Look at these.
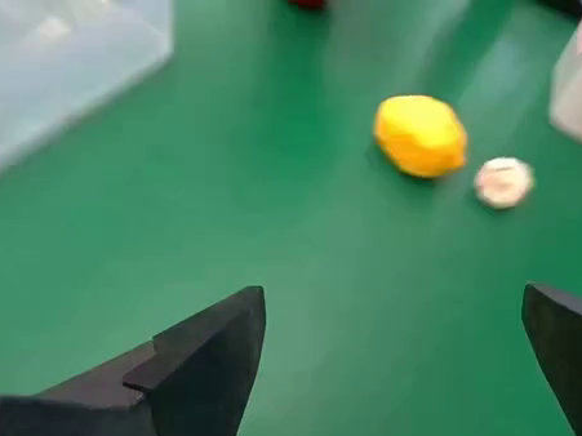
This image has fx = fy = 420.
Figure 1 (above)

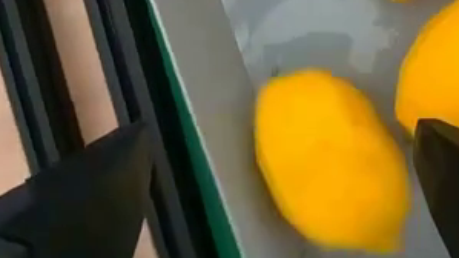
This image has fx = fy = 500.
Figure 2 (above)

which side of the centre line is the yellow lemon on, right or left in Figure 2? right
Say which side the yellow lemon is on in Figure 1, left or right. right
